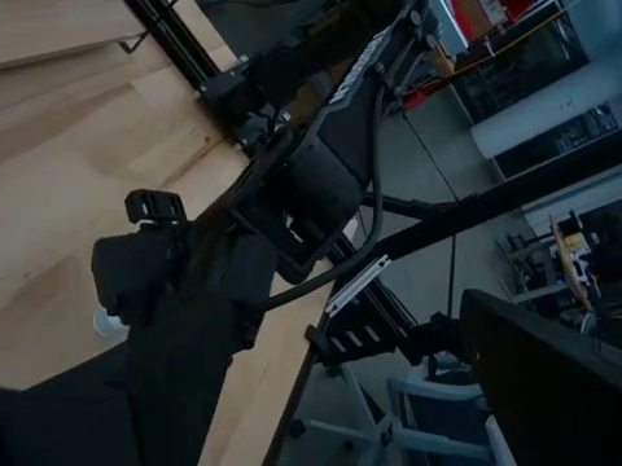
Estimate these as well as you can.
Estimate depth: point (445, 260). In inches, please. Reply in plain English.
From the viewpoint of this photo, point (445, 260) is 158.8 inches away.
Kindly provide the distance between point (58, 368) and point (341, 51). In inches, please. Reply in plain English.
A string stretched from point (58, 368) to point (341, 51) would measure 18.2 inches.
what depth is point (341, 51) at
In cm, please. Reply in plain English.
From the lens, point (341, 51) is about 51.8 centimetres away.
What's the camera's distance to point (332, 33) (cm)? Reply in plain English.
The depth of point (332, 33) is 50.1 centimetres.
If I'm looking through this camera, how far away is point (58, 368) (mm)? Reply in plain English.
Point (58, 368) sits 389 millimetres from the camera.
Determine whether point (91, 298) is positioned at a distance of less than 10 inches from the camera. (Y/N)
N
